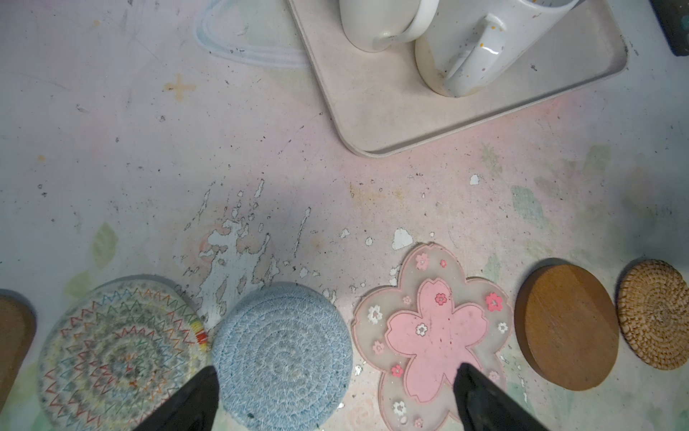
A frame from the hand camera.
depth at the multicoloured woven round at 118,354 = 17.2 cm
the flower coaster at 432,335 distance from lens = 21.8 cm
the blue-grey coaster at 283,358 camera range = 19.0 cm
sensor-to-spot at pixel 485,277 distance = 23.7 cm
